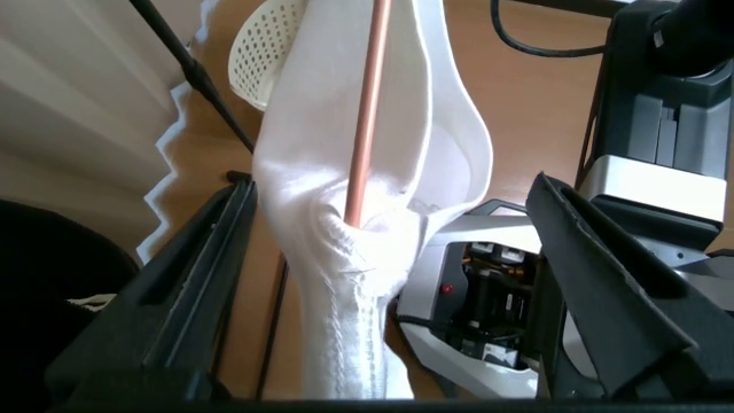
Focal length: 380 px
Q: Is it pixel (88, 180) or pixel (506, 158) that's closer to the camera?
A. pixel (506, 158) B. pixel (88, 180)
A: B
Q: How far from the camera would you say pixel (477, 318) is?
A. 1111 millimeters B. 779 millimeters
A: A
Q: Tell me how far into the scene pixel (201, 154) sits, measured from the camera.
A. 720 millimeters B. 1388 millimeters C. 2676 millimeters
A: B
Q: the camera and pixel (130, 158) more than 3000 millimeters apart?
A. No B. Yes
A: A
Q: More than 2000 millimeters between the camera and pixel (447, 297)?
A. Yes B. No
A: B
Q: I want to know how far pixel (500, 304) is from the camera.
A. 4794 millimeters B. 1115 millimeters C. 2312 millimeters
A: B
